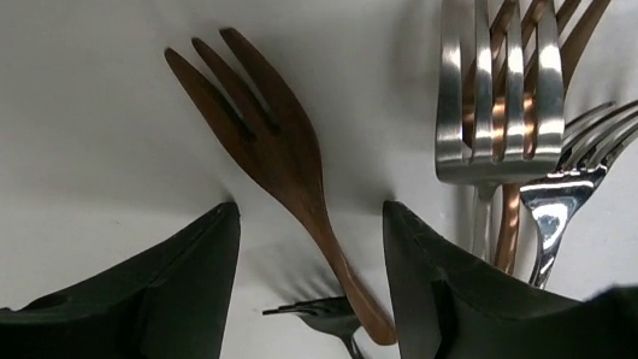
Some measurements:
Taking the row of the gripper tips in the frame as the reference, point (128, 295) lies below it.
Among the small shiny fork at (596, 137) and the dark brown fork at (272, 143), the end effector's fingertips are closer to the dark brown fork.
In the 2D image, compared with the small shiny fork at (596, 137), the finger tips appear lower.
